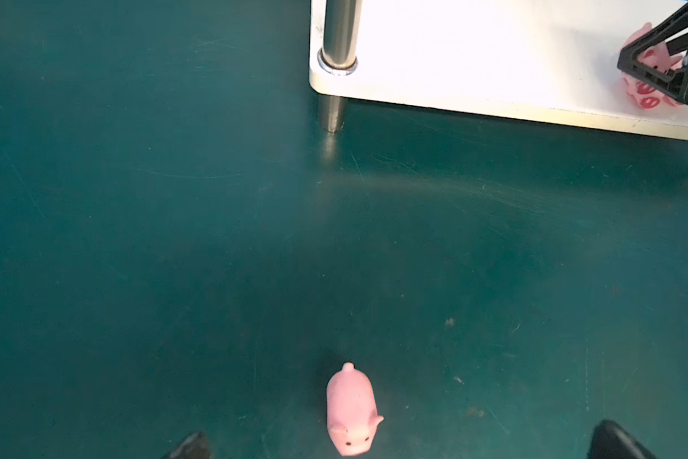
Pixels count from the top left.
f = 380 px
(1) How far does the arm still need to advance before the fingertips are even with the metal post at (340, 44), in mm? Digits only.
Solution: 221
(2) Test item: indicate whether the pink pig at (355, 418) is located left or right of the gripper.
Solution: left
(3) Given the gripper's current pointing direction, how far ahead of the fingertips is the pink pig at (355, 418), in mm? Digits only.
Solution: 91
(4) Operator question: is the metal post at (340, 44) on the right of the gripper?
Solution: no
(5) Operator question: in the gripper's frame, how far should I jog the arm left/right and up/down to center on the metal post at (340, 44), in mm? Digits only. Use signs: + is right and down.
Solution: -37, -74
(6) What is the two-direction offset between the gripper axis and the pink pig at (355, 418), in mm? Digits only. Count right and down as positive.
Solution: -24, 109
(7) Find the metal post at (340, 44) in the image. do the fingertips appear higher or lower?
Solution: lower
